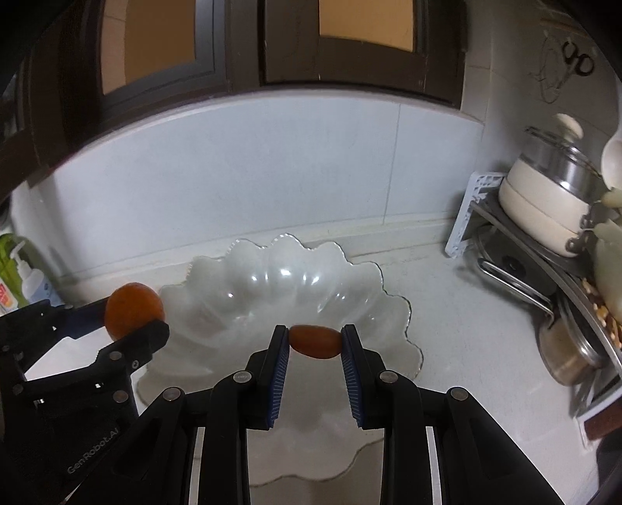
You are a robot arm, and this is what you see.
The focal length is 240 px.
Taking 0.7 m as the threshold, is point column 196, row 230 beyond it from the camera?
A. No B. Yes
A

For the log: distance between point column 196, row 230 and point column 149, row 356?
A. 0.08 m B. 0.24 m C. 0.14 m
B

0.2 m — is point column 432, row 267 closer than that to the camera?
A. Yes B. No
B

How far does the camera sit from point column 363, row 91?
A. 0.19 m B. 0.28 m C. 0.56 m D. 0.39 m
B

point column 453, row 314 vs point column 364, row 394, which is further away
A. point column 364, row 394 B. point column 453, row 314
B

